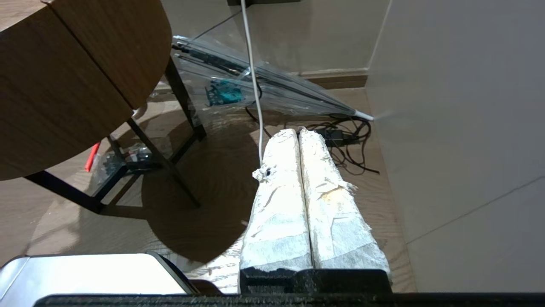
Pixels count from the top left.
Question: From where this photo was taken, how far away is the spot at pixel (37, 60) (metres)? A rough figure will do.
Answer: It's roughly 0.26 metres from the lens.

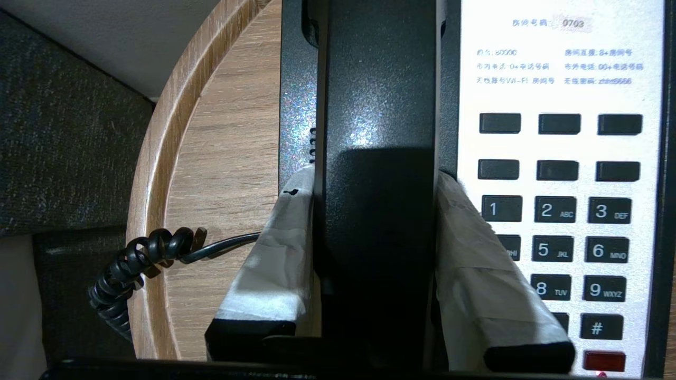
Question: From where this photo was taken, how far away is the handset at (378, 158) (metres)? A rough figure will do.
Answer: It's roughly 0.09 metres from the lens.

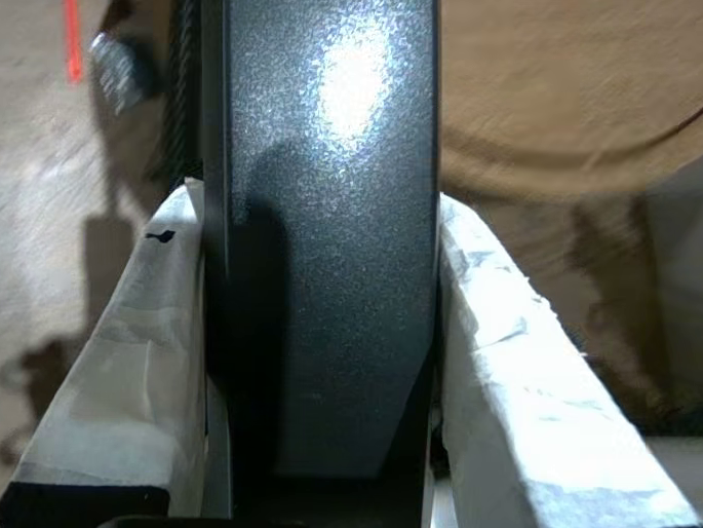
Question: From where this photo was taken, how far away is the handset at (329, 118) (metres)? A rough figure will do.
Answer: It's roughly 0.09 metres from the lens.

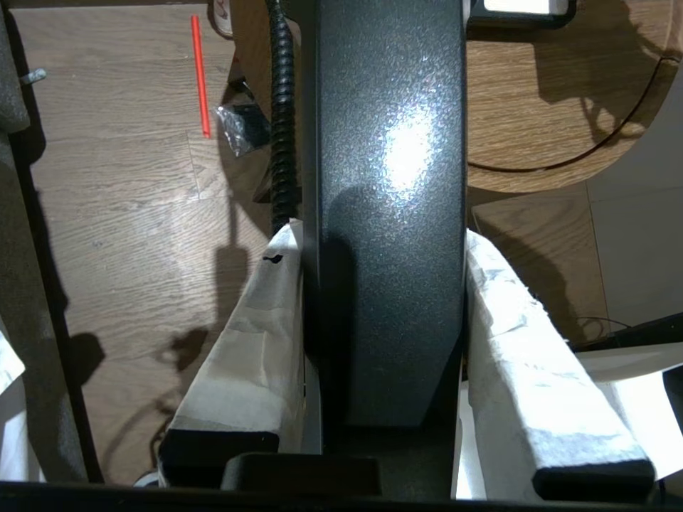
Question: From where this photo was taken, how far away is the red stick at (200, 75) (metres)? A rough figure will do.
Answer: It's roughly 0.87 metres from the lens.

